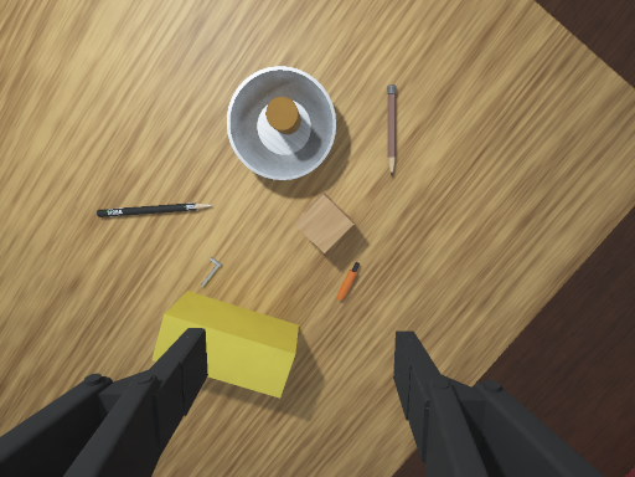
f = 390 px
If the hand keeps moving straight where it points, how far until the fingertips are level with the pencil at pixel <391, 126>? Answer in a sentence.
Ignoring sideways offset, the pencil at pixel <391, 126> is ahead of the fingertips along the gripper's pointing direction by 28.1 centimetres.
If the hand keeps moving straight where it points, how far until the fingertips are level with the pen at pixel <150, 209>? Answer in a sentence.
Ignoring sideways offset, the pen at pixel <150, 209> is ahead of the fingertips along the gripper's pointing direction by 27.4 centimetres.
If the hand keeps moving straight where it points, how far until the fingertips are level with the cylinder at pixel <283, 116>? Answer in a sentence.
Ignoring sideways offset, the cylinder at pixel <283, 116> is ahead of the fingertips along the gripper's pointing direction by 22.2 centimetres.
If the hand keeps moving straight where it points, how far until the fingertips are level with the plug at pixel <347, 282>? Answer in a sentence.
Ignoring sideways offset, the plug at pixel <347, 282> is ahead of the fingertips along the gripper's pointing direction by 27.7 centimetres.
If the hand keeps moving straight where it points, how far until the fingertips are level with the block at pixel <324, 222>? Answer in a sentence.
Ignoring sideways offset, the block at pixel <324, 222> is ahead of the fingertips along the gripper's pointing direction by 24.4 centimetres.
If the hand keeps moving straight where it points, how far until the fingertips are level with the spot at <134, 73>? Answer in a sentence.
Ignoring sideways offset, the spot at <134, 73> is ahead of the fingertips along the gripper's pointing direction by 28.4 centimetres.
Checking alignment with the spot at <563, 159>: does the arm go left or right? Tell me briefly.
Measured against the claw, the spot at <563, 159> lies right.
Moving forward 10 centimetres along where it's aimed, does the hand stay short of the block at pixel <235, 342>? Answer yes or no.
yes
